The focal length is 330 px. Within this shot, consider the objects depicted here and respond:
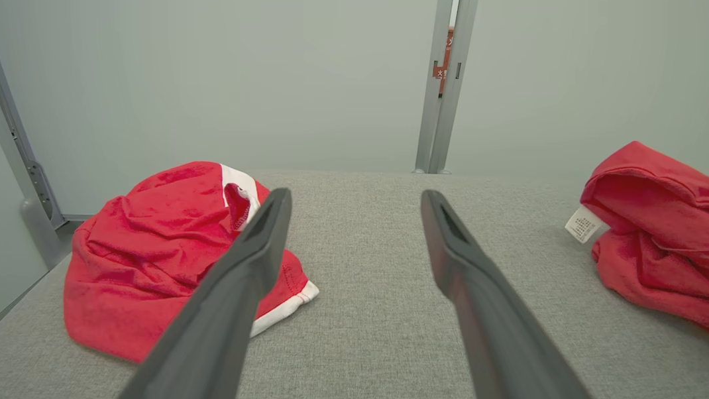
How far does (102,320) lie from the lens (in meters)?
0.23

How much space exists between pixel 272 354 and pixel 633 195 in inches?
12.92

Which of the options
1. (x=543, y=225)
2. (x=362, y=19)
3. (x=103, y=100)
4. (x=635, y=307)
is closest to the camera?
(x=635, y=307)

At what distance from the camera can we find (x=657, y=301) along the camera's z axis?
257 mm

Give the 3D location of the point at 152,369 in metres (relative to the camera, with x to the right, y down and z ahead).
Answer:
(-0.035, 0.029, 0.055)

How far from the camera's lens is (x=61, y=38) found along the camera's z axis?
0.63m

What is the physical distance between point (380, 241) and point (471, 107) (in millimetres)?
539

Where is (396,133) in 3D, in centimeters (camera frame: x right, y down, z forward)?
(10.0, -15.8, 76.9)

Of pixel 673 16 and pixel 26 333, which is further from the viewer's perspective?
pixel 673 16

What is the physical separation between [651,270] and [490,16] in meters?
0.58

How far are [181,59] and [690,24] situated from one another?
1106 mm

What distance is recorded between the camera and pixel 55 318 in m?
0.25

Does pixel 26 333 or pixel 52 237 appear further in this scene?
pixel 52 237

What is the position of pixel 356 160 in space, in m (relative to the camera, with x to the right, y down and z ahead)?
(0.006, -0.097, 0.801)

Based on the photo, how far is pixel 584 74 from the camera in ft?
2.33

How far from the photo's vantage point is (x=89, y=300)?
0.792ft

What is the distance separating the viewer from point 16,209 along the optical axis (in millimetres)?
575

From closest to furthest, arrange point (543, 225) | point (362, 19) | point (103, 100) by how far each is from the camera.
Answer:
point (543, 225) → point (362, 19) → point (103, 100)

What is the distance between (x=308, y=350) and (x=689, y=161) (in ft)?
3.62

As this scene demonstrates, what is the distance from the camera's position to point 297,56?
0.67m

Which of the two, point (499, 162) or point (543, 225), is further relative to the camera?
point (499, 162)

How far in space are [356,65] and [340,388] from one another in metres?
0.63

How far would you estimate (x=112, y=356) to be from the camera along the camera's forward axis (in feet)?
0.73
